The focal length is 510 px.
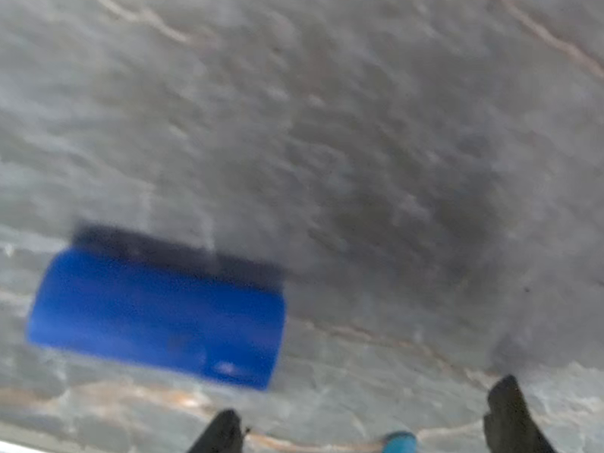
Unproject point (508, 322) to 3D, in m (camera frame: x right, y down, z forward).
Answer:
(0.038, 0.016, 0.092)

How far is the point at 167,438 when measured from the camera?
12.9 cm

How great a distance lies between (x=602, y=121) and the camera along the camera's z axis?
61 mm

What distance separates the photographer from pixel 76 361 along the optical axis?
0.107 meters

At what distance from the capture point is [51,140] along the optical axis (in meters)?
0.070

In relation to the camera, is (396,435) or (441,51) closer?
(441,51)

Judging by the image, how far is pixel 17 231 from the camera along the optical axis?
83mm

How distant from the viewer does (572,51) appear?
55 mm

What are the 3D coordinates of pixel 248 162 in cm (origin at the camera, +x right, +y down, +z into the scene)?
(-0.7, -0.9, 7.0)

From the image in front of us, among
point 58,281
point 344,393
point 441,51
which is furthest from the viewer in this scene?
point 344,393

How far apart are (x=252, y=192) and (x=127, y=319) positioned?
26mm

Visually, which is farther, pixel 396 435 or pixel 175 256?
pixel 396 435

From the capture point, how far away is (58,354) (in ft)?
0.347

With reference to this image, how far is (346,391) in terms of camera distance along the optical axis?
11.1 cm

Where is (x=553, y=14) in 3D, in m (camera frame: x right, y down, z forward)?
(0.028, -0.022, 0.052)

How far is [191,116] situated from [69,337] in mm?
38

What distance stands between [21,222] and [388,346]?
0.208ft

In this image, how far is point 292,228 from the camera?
79 mm

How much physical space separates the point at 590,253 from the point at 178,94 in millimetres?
66

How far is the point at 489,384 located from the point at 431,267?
0.127 feet

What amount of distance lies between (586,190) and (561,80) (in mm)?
19

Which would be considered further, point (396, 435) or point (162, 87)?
point (396, 435)

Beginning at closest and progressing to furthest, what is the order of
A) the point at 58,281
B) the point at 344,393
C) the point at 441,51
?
the point at 441,51, the point at 58,281, the point at 344,393
